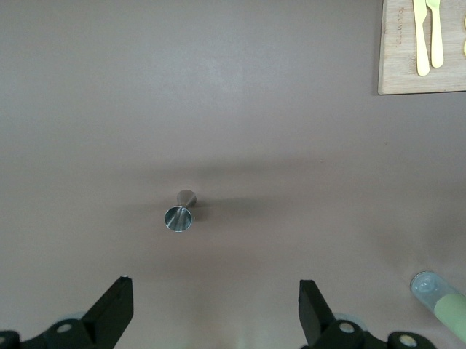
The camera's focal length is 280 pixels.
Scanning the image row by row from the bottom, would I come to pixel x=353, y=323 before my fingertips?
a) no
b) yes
b
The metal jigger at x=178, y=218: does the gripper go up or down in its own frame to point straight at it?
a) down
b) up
a
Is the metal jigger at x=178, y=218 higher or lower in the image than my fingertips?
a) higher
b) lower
a
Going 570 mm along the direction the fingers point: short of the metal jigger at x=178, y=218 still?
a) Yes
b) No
b
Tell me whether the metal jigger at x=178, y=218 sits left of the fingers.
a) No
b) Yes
b
